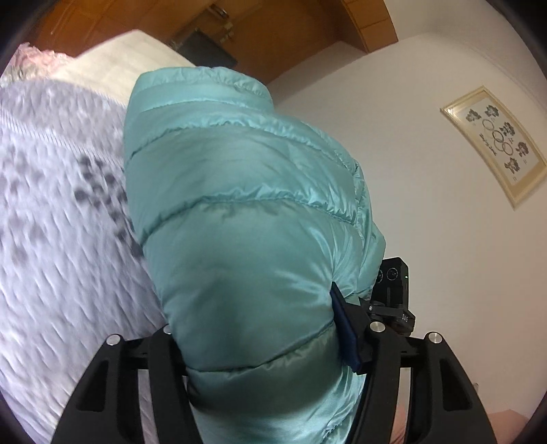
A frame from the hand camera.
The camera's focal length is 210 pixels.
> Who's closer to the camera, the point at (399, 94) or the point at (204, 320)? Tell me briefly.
Going with the point at (204, 320).
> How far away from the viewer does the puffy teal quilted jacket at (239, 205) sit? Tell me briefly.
7.8 cm from the camera.
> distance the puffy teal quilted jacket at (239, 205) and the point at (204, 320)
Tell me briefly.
Straight line: 4.5 cm.
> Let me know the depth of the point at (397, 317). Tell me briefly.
Around 18.0 cm.
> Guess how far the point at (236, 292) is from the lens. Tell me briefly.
About 6.9 cm.
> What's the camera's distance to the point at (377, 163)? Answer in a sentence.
The depth is 110.6 cm.
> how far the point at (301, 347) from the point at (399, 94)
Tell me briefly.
Close to 165.7 cm.
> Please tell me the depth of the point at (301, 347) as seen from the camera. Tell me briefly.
About 7.2 cm.
